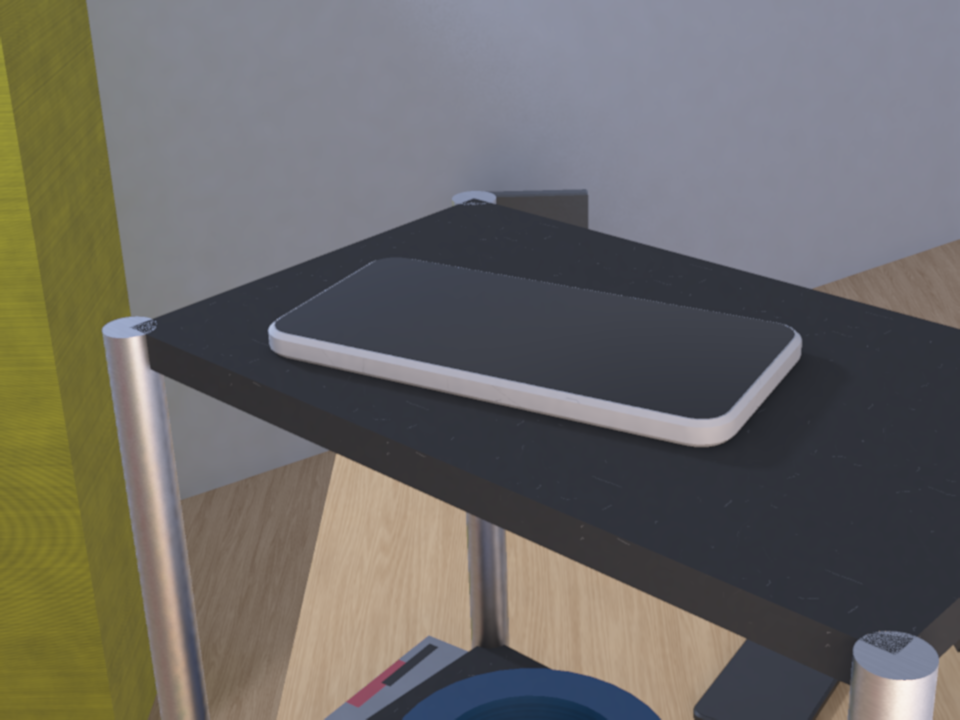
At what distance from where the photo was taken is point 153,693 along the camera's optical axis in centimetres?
250.1

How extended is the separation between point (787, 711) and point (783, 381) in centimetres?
58.5

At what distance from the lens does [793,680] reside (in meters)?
0.998

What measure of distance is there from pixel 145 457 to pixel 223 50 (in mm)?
2450

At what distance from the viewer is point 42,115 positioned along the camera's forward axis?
1990 millimetres

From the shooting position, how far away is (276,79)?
2.926 m

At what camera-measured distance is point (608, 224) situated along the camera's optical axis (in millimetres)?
3548

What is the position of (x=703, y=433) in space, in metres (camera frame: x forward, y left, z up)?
(0.400, -0.059, -0.020)

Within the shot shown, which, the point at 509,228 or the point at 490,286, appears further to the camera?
the point at 509,228

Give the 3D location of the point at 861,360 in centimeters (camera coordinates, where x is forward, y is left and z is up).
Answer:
(44.9, -11.4, 0.0)

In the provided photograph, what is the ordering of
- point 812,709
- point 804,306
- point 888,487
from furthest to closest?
point 812,709 → point 804,306 → point 888,487

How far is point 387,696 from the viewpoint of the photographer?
97.7 centimetres

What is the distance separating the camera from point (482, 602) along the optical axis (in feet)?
2.195

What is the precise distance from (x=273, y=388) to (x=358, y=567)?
72.8cm

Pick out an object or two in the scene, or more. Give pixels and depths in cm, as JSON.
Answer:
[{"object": "phone", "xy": [545, 348], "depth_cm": 44.5}]

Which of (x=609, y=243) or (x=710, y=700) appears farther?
(x=710, y=700)

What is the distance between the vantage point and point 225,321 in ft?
1.617

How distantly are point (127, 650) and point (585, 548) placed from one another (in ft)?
6.879
